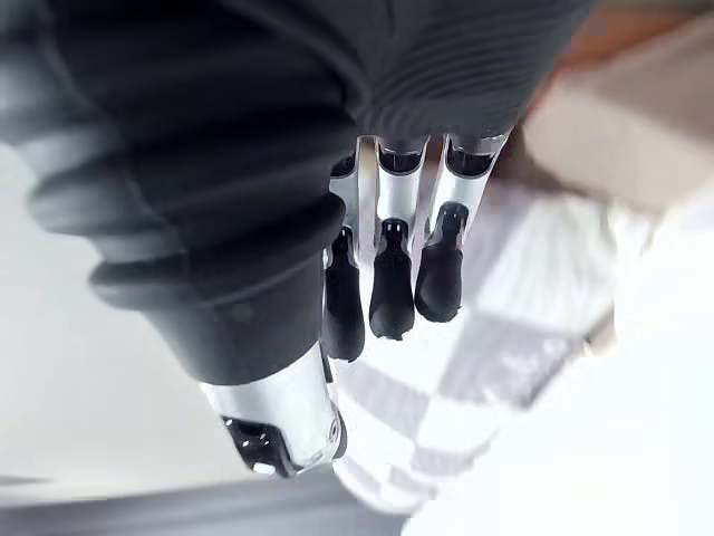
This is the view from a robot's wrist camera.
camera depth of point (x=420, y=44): 2.3 inches.
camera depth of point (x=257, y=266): 2.3 inches.
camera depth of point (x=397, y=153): 5.4 inches.
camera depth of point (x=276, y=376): 3.6 inches.
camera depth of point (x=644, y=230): 13.4 inches.
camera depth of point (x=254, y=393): 3.9 inches.
